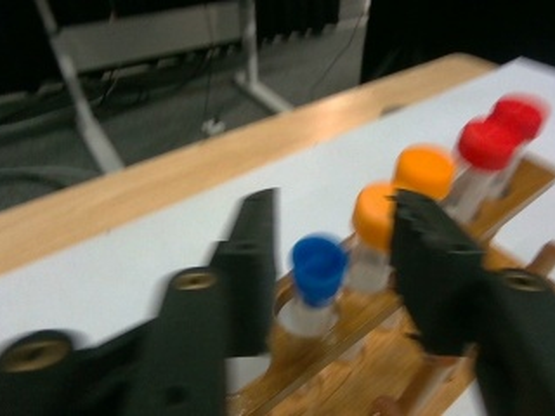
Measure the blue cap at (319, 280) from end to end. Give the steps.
Actual span ≈ 2.0 cm
Edges: (319, 236), (319, 305)
Span in pixels = 305 − 236 = 69 px
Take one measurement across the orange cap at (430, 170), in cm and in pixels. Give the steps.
Actual span ≈ 2.1 cm
Edges: (397, 160), (453, 178)
Span in pixels = √((453 − 397)² + (178 − 160)²) = 59 px
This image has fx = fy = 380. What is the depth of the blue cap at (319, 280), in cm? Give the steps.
Distance from the camera = focal length × actual span ÷ span in pixels = 380 × 2.0 ÷ 69 = 11.0 cm
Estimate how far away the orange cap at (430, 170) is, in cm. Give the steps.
Distance from the camera = focal length × actual span ÷ span in pixels = 380 × 2.1 ÷ 59 = 13.5 cm
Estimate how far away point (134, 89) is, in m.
1.804
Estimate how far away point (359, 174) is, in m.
0.339
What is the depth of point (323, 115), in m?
0.456
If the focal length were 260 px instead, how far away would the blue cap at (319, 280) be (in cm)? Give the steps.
Distance from the camera = focal length × actual span ÷ span in pixels = 260 × 2.0 ÷ 69 = 7.5 cm
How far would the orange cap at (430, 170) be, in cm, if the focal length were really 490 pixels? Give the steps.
Distance from the camera = focal length × actual span ÷ span in pixels = 490 × 2.1 ÷ 59 = 17.4 cm
